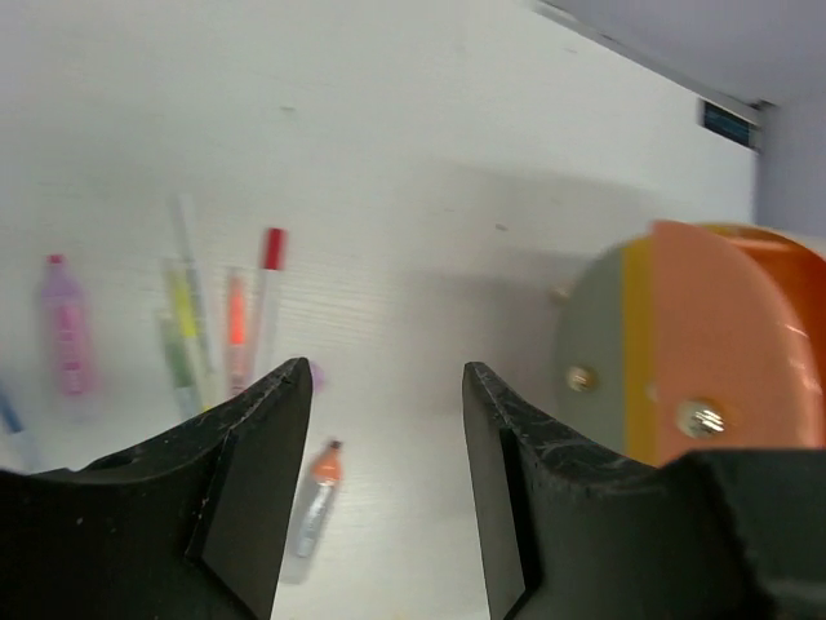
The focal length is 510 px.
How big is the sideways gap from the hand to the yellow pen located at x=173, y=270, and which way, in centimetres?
Close to 15.1 cm left.
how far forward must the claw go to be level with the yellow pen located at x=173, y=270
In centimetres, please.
Approx. 15.6 cm.
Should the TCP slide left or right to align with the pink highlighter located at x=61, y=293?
Left, I think.
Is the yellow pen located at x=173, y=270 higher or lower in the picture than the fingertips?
In the picture, the yellow pen located at x=173, y=270 appears higher than the fingertips.
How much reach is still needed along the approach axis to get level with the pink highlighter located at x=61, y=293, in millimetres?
Approx. 122 mm.
